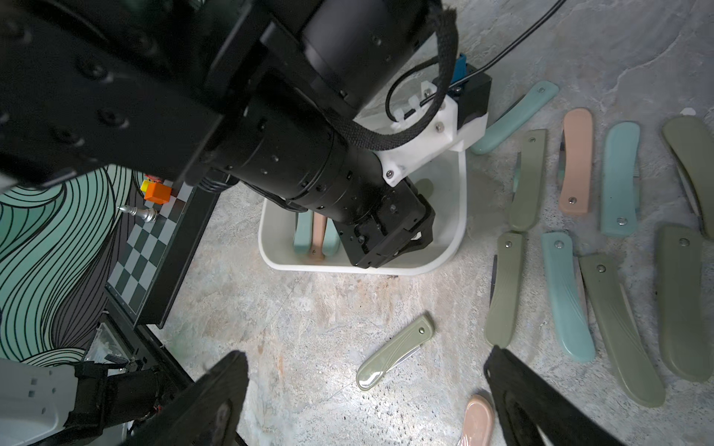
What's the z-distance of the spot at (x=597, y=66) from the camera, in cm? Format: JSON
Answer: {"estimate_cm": 24.4}
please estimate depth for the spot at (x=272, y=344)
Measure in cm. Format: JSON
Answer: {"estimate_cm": 33.1}
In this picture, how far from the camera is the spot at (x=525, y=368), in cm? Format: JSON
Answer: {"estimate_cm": 8.1}
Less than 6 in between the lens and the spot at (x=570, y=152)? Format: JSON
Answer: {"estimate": false}
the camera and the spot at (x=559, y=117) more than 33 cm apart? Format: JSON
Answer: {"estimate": false}
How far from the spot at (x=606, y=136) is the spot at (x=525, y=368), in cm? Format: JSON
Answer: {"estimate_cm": 25.0}
